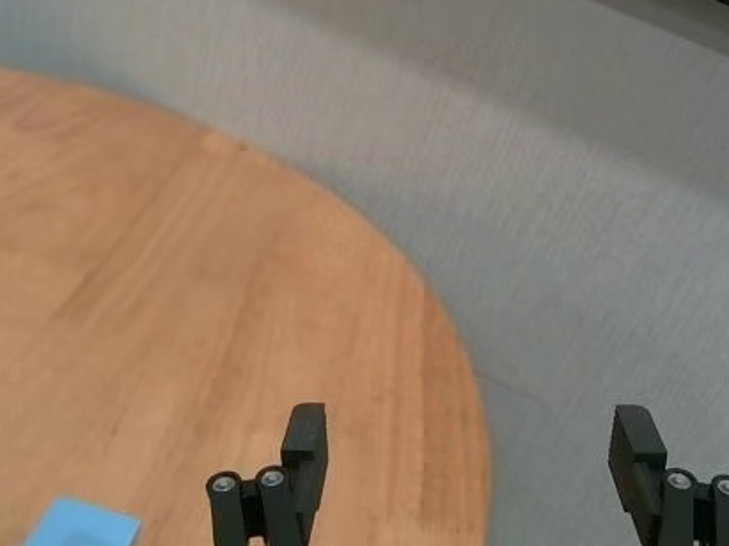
Tell me the distance from the viewpoint to the spot at (570,148). Measure in mm. Format: JSON

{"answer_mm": 511}

Compute the depth of the spot at (376,445) in camera coordinates. Measure in mm. Format: JSON

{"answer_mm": 354}

How far is the spot at (719,7) from where the picture was taken, in mm? Format: JSON

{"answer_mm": 435}

What is the direct line distance between the spot at (719,7) and the spot at (227,156), in mm? Format: JSON

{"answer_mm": 378}

What distance separates the spot at (376,445) from the spot at (282,153), in mm? Format: JSON

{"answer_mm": 315}

